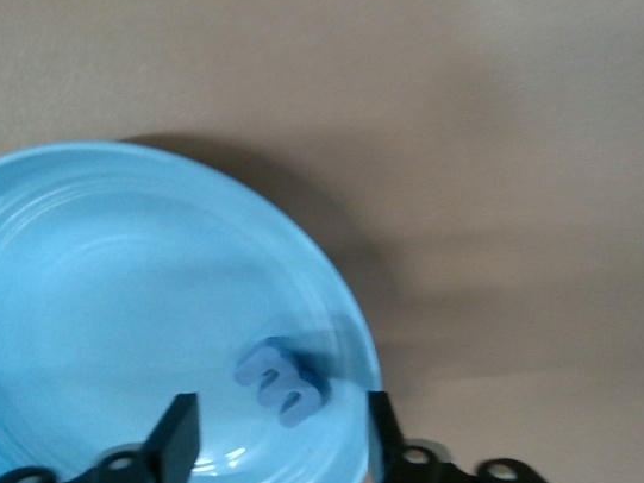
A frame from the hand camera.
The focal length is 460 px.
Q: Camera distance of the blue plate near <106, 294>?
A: 188 mm
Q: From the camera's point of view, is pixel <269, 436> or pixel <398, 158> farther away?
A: pixel <269, 436>
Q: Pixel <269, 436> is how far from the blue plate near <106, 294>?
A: 93 mm
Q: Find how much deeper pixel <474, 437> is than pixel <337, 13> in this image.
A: 49 mm
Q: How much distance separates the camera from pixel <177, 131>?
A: 169 mm
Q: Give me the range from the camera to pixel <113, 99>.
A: 167 mm
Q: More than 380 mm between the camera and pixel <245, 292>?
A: nope
